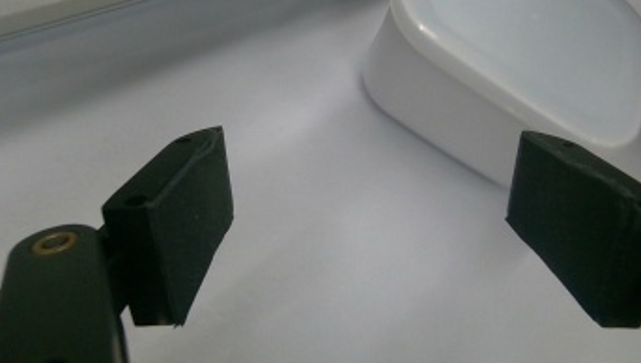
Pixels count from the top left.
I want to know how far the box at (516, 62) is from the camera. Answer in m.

0.162 meters

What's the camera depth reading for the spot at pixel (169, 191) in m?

0.077 meters

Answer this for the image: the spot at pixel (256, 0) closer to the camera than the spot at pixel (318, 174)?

No

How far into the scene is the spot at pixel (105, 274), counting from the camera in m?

0.065 meters

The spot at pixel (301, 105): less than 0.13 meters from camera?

No

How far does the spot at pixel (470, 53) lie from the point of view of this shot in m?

0.155 meters

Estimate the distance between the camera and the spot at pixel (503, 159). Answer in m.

0.189 meters

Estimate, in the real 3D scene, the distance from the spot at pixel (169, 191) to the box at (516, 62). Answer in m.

0.148 meters

